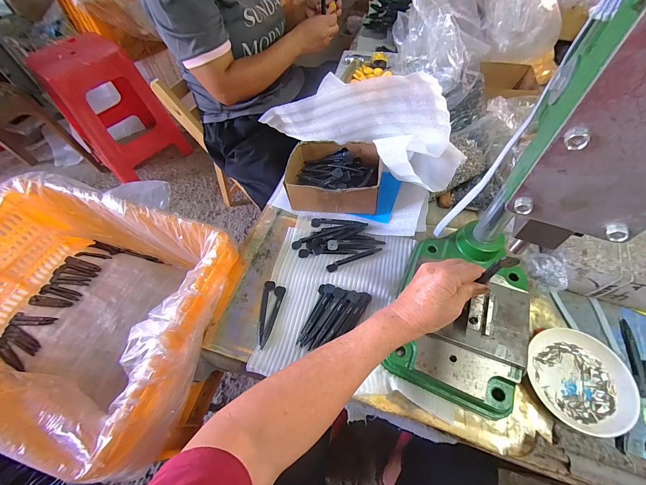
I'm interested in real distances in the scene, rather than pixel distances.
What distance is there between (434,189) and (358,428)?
676 millimetres

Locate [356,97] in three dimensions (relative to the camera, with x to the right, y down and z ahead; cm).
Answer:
(5.4, -23.2, 46.3)

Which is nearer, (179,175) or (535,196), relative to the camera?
(535,196)

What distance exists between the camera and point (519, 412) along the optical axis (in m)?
0.350

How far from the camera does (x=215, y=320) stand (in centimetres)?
43.8

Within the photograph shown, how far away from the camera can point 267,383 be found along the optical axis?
0.272m

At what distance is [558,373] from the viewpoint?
37.2cm

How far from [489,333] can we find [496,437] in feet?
0.385

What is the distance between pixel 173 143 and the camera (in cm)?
130.2

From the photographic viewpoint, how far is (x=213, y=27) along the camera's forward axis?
601 millimetres

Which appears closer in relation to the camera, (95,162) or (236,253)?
(236,253)

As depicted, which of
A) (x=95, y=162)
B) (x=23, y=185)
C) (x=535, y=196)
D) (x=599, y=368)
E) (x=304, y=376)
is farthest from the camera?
(x=95, y=162)

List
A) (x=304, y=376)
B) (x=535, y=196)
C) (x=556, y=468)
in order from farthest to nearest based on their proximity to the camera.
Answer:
1. (x=556, y=468)
2. (x=304, y=376)
3. (x=535, y=196)

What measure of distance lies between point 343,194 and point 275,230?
14.2cm

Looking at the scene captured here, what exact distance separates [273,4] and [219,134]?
1.139ft

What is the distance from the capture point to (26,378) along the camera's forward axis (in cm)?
42.9

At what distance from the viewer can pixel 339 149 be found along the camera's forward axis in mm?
538

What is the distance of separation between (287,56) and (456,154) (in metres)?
0.481

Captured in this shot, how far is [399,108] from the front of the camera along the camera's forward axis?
1.481 feet

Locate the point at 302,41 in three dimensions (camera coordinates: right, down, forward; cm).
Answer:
(-4.8, -46.4, 66.7)

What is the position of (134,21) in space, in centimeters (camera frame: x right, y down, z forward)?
(-70.3, -82.4, 108.1)

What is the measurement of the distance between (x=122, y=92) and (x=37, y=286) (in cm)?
103.6

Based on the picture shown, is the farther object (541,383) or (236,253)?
(236,253)
